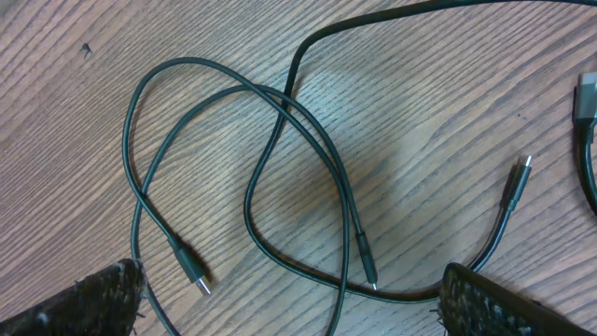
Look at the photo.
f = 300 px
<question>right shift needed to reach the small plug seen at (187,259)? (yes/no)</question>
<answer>No.</answer>
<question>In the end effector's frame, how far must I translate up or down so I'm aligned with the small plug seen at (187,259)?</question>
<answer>Down 3.1 inches.</answer>
